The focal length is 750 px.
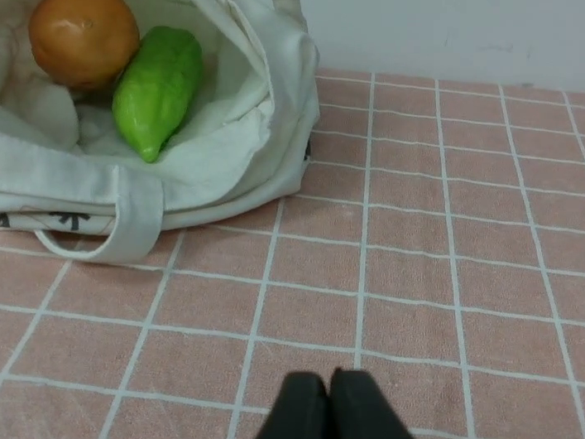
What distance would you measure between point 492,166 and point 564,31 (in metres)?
0.145

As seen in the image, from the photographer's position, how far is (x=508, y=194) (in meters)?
0.459

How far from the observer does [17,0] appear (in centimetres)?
42.5

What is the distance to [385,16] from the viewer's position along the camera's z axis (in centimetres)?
56.0

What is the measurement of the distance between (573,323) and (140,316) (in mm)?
208

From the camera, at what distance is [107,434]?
0.287 meters

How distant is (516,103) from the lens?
1.844ft

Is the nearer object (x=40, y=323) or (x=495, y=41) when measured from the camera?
(x=40, y=323)

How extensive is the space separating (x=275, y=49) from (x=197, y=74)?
0.084 metres

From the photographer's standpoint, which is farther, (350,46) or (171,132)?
(350,46)

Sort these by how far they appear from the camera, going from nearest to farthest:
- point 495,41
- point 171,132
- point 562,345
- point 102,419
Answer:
point 102,419 → point 562,345 → point 171,132 → point 495,41

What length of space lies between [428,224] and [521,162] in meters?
0.107

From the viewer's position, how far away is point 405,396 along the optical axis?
0.319 meters

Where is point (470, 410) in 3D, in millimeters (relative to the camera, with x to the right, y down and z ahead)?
(75, 81, 317)

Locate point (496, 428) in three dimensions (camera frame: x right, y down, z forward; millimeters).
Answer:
(84, 86, 311)

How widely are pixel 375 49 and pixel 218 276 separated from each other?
28.0 cm

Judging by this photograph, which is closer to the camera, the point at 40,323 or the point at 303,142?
the point at 40,323

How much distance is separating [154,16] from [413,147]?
0.187 metres

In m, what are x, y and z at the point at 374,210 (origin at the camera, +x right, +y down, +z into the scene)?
(0.047, -0.005, 0.434)

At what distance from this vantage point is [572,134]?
0.530 m

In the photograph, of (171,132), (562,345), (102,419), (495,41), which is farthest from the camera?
(495,41)

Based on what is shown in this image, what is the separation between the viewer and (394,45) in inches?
22.64

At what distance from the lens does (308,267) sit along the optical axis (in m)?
0.384
